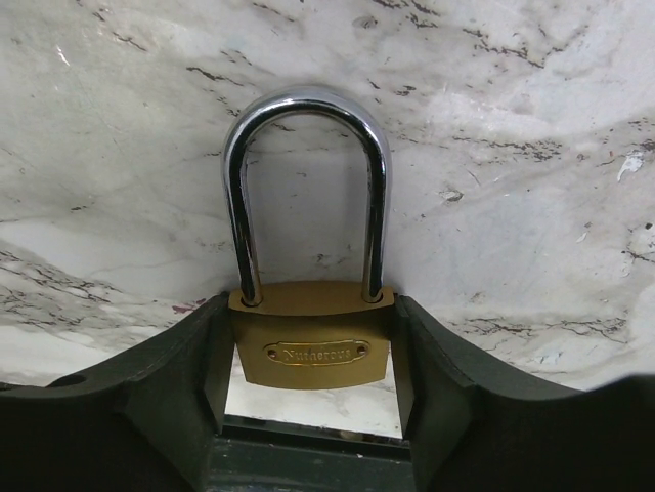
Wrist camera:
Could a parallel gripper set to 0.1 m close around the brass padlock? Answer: Yes.
